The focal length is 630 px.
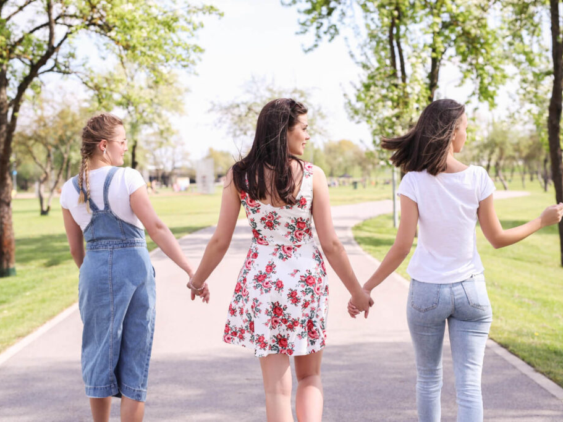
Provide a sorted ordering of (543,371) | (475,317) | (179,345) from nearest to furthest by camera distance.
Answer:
(475,317) → (543,371) → (179,345)

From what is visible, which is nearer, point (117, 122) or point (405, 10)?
point (117, 122)

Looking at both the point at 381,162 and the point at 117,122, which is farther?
the point at 381,162

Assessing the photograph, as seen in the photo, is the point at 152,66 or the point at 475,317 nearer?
the point at 475,317

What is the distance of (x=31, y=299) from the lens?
9.46 m

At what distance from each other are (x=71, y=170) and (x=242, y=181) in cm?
6005

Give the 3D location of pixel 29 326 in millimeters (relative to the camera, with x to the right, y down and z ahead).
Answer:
(-2815, 1291, 7128)

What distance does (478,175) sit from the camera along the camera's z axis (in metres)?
3.03

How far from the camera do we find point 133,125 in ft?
109

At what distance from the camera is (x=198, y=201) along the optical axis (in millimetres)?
56534

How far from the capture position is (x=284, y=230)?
3088 millimetres

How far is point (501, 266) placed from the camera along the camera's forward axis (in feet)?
47.0

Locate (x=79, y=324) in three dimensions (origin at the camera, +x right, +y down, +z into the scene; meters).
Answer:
(-2.25, 1.27, 7.11)

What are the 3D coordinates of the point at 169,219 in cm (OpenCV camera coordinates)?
(-563, 41, 3201)

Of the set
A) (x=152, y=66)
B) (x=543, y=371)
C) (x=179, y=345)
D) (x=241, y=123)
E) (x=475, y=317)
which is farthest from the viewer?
(x=241, y=123)

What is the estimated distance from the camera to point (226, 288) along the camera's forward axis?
31.1ft

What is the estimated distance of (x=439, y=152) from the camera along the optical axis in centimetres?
303

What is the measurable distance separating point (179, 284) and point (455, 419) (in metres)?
6.33

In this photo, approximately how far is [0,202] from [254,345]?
12124mm

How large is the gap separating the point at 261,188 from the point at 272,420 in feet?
3.72

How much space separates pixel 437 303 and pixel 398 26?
15403 mm

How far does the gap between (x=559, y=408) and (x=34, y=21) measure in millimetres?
14331

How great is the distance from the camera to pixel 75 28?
509 inches
